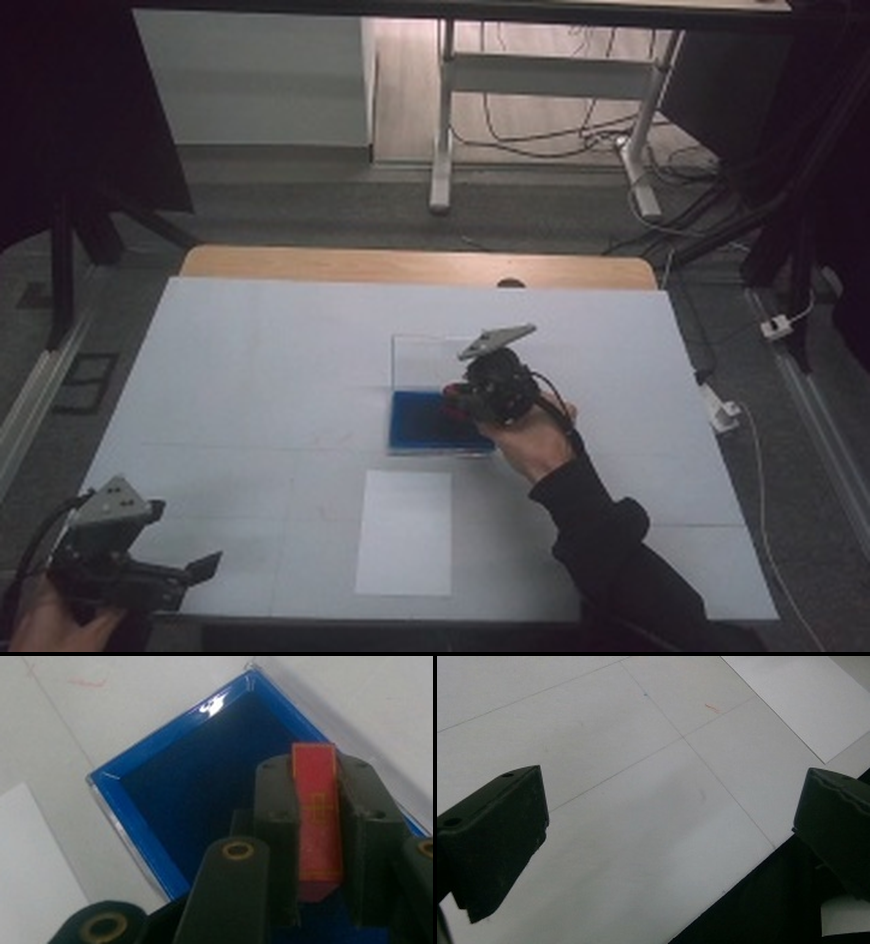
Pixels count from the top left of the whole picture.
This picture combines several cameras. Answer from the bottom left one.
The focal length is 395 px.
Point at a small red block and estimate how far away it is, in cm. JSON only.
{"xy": [316, 821], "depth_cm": 9.1}
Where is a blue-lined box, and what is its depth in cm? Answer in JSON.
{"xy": [166, 774], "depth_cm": 15.4}
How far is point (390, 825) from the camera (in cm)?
7.5
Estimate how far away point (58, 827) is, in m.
0.16
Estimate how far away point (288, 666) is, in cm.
19.5
